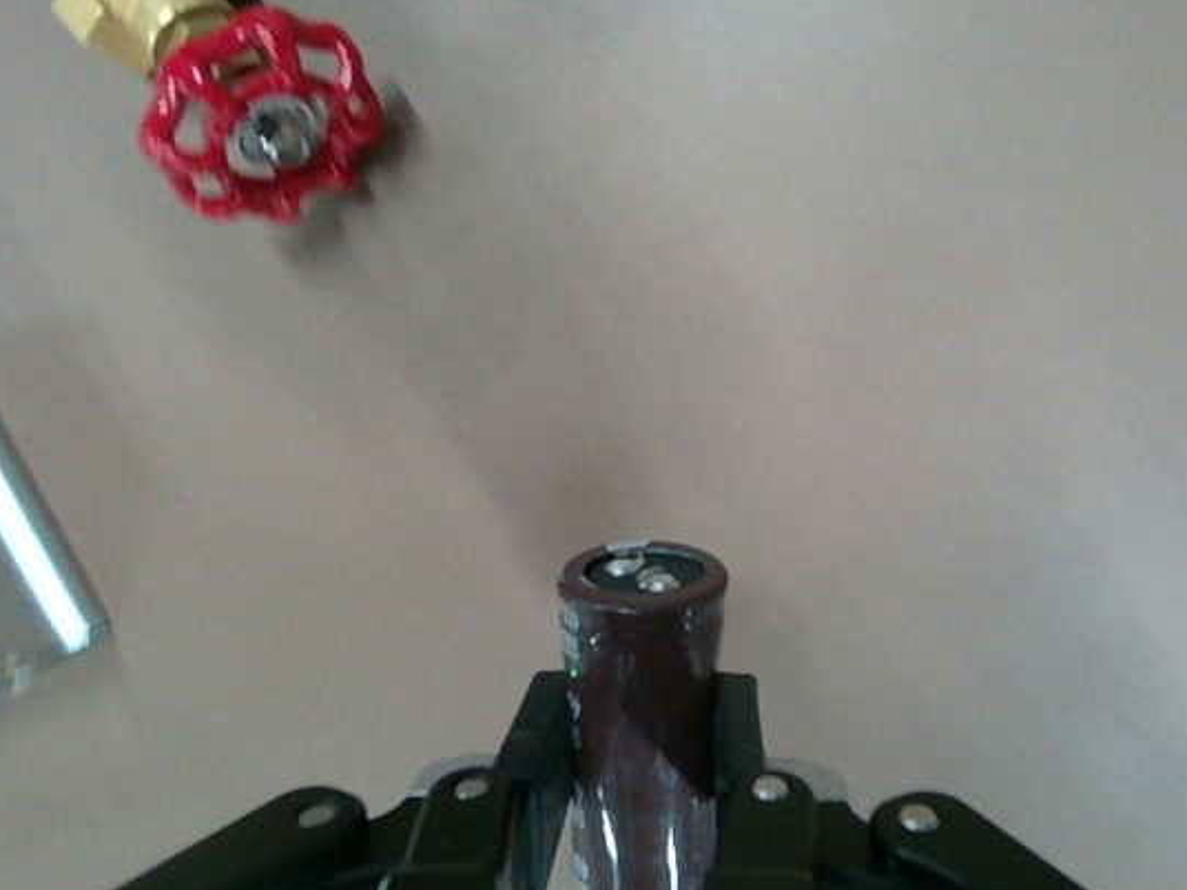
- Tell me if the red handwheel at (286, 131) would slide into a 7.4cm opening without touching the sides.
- Yep
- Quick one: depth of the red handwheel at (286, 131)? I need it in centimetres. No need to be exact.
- Around 18cm.
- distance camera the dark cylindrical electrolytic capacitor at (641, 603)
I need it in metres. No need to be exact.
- Approximately 0.14m.
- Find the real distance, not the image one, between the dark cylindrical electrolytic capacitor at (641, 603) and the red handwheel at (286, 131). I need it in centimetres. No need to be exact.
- About 13cm.
